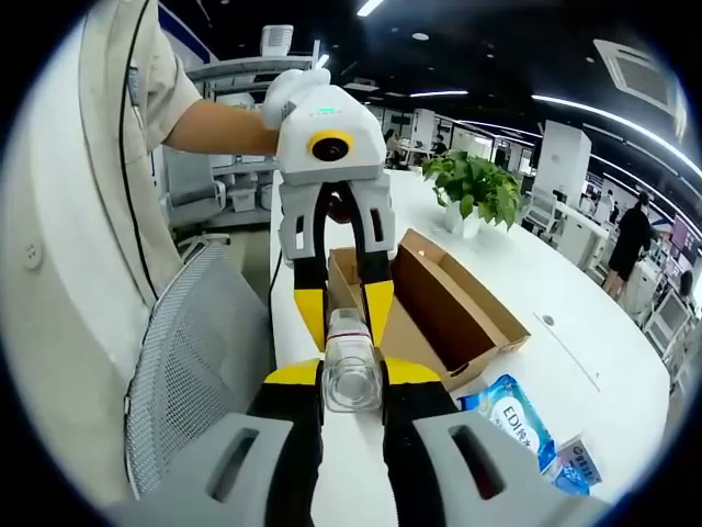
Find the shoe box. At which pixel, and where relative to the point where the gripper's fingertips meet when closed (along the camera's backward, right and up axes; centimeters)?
(450,302), offset (-21.3, 14.5, -1.3)

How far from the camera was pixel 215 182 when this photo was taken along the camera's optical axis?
5.857ft

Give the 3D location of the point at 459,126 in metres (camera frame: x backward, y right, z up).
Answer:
(-5.197, 2.996, 3.715)

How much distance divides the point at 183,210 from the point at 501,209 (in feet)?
7.442

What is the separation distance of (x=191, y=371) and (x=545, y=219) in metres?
3.583

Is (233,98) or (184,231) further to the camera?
(233,98)

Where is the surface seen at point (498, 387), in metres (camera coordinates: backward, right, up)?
(-0.238, 0.205, -0.178)

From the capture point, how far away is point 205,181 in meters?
1.729

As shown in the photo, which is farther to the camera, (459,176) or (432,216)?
(432,216)

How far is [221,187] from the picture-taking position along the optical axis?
174.5cm

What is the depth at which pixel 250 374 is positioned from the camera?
27.8 centimetres

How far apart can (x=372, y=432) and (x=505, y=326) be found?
0.321m

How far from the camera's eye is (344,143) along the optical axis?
0.127 meters

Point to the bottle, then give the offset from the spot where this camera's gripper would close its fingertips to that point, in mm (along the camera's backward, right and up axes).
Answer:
(351,368), offset (29, -12, 5)

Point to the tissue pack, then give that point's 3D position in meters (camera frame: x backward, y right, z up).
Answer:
(513, 417), at (-0.195, 0.215, -0.211)

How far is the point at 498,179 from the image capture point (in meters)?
0.604

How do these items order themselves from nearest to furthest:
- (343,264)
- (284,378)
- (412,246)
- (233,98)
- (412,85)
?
1. (284,378)
2. (343,264)
3. (412,246)
4. (233,98)
5. (412,85)

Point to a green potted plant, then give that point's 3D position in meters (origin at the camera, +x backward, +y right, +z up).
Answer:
(474, 187), at (-0.629, 0.385, 0.227)

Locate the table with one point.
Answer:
[570, 318]

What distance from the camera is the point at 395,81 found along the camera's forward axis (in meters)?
4.408

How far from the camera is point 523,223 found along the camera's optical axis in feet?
9.455

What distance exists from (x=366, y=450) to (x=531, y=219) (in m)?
3.559
